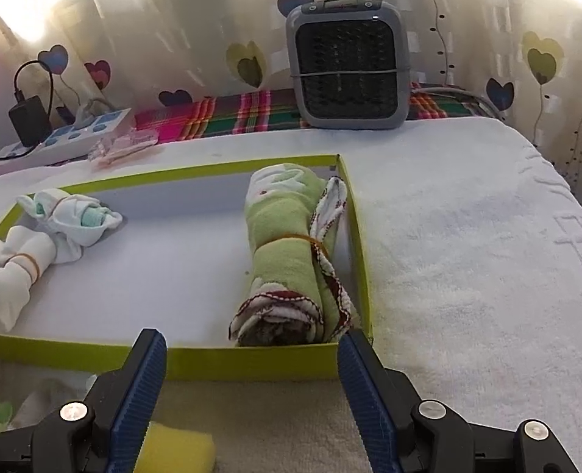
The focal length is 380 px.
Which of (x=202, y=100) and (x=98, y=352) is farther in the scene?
(x=202, y=100)

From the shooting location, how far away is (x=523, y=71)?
41.6 centimetres

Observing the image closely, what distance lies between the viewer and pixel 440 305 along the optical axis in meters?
0.19

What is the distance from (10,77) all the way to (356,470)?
2.221 feet

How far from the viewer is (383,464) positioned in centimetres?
7.1

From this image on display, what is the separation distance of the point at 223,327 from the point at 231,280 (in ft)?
0.11

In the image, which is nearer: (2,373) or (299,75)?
(2,373)

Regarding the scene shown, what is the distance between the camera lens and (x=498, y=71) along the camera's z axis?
397 millimetres

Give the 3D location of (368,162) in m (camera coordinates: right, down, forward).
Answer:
(0.065, -0.061, 0.303)

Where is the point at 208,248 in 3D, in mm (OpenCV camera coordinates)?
(-53, 8, 240)

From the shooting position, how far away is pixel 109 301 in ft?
0.70

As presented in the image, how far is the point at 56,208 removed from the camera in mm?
243

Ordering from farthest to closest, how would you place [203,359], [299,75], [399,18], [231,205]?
[299,75] > [399,18] > [231,205] > [203,359]

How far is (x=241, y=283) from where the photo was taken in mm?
216

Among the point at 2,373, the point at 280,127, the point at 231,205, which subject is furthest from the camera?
the point at 280,127

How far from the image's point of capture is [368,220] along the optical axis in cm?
24.6

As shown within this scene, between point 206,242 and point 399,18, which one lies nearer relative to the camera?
point 206,242

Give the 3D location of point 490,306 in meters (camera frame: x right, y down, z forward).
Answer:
(0.114, 0.039, 0.188)

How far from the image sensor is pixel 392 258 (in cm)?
22.3

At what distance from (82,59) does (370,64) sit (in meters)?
0.41

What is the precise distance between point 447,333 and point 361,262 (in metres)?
0.06

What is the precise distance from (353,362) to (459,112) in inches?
15.58
